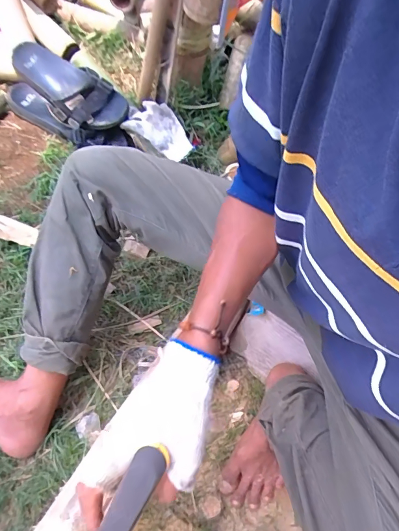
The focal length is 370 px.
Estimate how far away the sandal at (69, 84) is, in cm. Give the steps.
Opposite edges: (12, 60), (127, 116)
Actual span ≈ 28.9 cm
Apparent span = √((127 - 12)² + (116 - 60)²) = 128 px
Depth = focal length · actual span / apparent span = 370 · 28.9 / 128 = 83.5 cm
